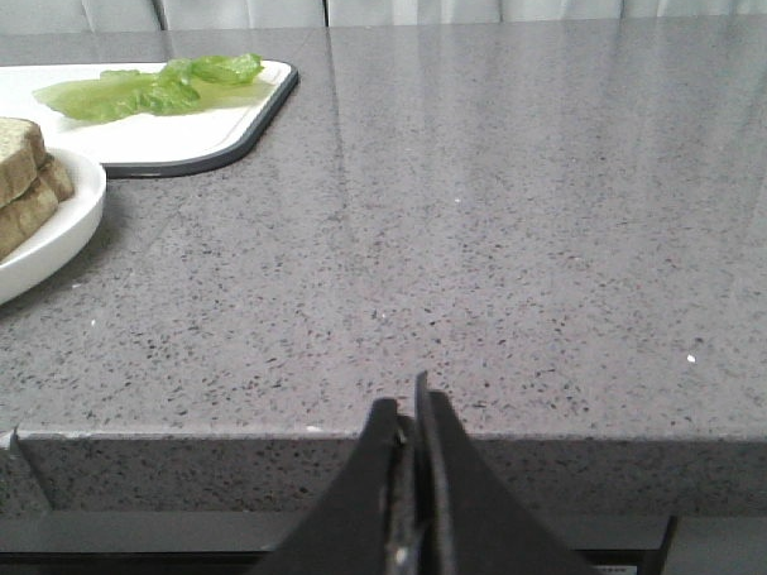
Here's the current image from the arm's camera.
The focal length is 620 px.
Q: Gripper needs to face the bread at (34,181). What's the shift across and up/down?
A: Left 18.7 centimetres, up 0.4 centimetres.
Q: if the hand moves 27 centimetres straight ahead, does it still fall short of the bread at (34,181)
Return a boolean.
A: False
